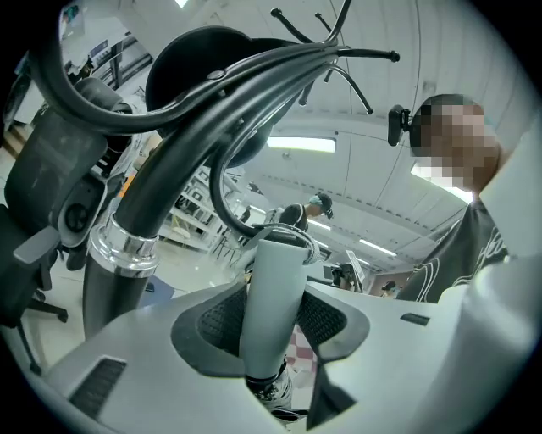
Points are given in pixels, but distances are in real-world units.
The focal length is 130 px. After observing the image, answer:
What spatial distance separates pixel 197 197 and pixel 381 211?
3.914 meters

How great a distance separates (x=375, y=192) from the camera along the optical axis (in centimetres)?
201.8

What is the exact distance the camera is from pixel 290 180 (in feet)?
11.261

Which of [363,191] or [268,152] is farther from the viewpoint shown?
[268,152]

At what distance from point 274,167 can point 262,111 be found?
3.441 metres

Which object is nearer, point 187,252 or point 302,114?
point 302,114

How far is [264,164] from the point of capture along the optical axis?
337.9 centimetres

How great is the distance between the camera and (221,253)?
335.0cm

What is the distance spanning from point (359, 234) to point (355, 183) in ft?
7.675

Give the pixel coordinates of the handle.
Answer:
(273, 297)

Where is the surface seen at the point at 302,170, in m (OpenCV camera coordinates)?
(0.763, -1.088, 2.809)

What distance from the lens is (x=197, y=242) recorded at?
273.5 cm

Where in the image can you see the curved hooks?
[339, 53]

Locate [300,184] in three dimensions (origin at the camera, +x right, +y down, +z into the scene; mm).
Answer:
(786, -862, 3193)

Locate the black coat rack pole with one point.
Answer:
[157, 191]

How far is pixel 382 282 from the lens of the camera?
4170 millimetres

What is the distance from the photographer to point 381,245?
3.362 metres

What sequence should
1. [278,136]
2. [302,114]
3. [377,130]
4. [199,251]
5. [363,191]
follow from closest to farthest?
[377,130], [302,114], [278,136], [363,191], [199,251]

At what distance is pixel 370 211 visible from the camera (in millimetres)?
2389
